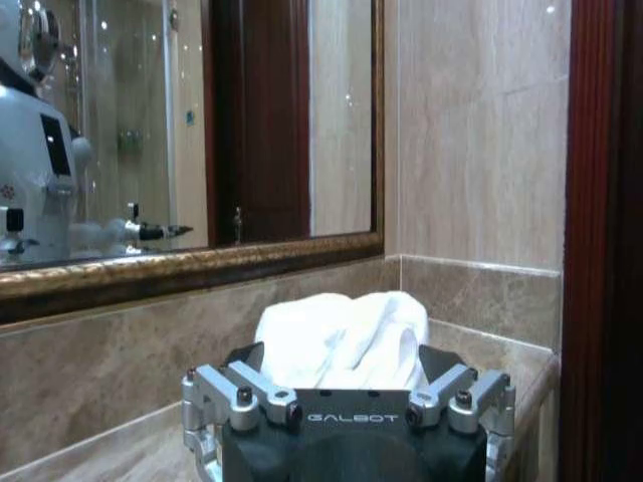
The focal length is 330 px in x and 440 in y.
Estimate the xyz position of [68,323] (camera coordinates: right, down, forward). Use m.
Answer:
(-0.305, 0.073, 0.388)

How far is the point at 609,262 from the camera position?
0.577 m

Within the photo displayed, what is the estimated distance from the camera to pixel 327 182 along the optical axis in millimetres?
1071

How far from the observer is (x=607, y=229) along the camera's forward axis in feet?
1.887

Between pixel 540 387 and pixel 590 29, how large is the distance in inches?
18.92

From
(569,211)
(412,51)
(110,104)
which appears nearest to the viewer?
(569,211)

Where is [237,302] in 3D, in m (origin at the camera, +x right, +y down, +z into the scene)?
(-0.144, 0.075, 0.544)

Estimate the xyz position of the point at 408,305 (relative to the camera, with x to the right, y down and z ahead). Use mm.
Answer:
(135, 76, 522)

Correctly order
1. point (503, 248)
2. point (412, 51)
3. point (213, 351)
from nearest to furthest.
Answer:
point (213, 351)
point (503, 248)
point (412, 51)

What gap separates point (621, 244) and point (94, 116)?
2628mm

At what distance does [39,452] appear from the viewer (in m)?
0.373

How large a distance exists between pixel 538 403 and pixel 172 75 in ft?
6.520

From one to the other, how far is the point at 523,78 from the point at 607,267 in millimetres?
320

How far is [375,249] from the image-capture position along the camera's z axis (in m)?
0.796

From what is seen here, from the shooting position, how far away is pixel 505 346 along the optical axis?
660 millimetres

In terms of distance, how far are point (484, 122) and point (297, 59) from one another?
2.225ft

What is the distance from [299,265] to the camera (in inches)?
25.05

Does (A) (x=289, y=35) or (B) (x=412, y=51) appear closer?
(B) (x=412, y=51)

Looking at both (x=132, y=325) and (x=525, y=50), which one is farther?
(x=525, y=50)

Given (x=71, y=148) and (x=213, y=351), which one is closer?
(x=213, y=351)

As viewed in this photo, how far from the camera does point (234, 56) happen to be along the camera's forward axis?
1.561m

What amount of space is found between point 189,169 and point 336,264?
4.432 ft

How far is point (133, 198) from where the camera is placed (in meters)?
2.297
